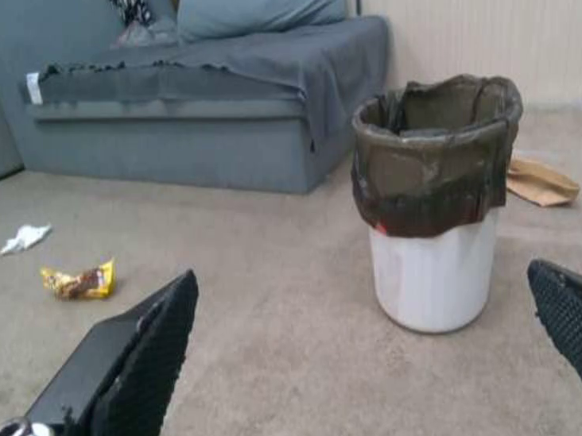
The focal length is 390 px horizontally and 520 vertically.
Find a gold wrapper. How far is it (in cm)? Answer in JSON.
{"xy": [79, 281], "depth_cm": 81.6}
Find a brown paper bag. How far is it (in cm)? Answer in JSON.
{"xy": [540, 182], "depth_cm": 97.9}
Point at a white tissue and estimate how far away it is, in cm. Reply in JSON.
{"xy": [25, 240], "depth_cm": 108.7}
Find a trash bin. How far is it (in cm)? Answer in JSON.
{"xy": [432, 210], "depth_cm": 54.9}
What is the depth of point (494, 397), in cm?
51.4
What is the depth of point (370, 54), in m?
1.352
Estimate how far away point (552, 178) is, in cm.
95.1
